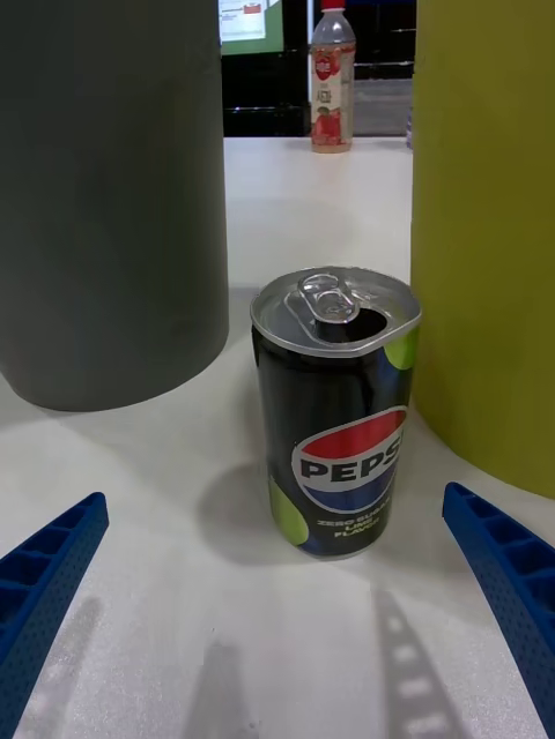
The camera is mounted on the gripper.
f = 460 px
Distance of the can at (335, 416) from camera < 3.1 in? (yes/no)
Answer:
No
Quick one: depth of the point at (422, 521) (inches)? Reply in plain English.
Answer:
Maybe 7.7 in.
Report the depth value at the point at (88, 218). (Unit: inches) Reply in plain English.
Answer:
That's 7.9 in.
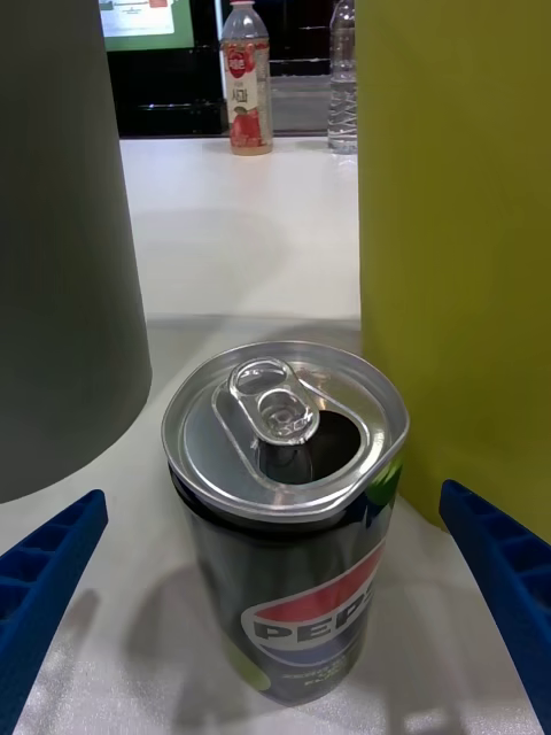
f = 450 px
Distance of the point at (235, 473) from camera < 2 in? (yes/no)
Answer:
No
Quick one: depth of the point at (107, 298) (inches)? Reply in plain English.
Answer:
Maybe 8.0 in.
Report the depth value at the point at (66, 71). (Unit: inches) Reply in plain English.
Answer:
That's 6.0 in.
